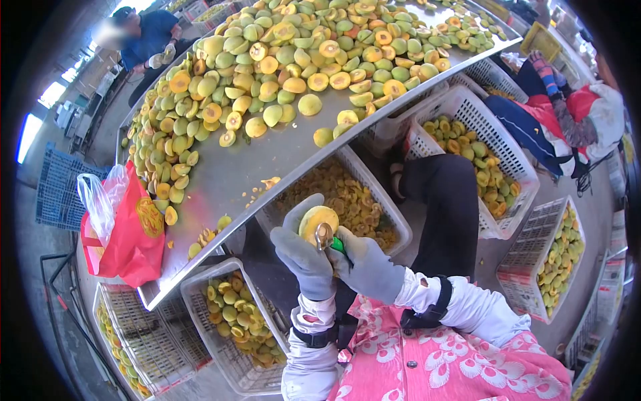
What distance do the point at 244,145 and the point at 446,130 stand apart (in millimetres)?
776

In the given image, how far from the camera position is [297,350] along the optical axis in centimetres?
28.0

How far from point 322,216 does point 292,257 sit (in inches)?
2.54

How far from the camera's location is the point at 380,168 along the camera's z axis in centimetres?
90.5

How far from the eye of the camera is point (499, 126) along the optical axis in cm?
55.4

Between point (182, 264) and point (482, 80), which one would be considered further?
point (482, 80)

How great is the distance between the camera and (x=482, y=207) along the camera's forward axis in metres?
0.508

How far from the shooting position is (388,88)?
0.457 metres

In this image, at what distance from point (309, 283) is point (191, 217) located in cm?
46.4

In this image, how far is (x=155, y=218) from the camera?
0.451 m

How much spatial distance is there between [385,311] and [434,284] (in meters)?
0.179

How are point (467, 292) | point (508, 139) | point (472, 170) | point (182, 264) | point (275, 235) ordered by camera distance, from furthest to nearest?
1. point (508, 139)
2. point (182, 264)
3. point (472, 170)
4. point (467, 292)
5. point (275, 235)

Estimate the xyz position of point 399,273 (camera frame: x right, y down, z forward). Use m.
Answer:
(0.102, 0.093, 0.278)

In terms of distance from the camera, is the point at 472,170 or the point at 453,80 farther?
the point at 453,80

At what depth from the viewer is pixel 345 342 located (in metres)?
0.305

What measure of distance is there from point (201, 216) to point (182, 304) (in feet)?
2.294

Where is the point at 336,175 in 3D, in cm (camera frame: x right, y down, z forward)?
(2.8, -13.3, 78.9)

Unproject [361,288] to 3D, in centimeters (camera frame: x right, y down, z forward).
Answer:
(4.5, 10.8, 26.8)

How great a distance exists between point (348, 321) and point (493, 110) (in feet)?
2.877

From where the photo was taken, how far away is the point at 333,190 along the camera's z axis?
2.448ft

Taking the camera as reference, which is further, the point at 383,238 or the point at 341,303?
the point at 383,238

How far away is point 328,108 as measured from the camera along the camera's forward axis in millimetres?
515

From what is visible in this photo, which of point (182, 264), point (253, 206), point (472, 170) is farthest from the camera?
point (182, 264)
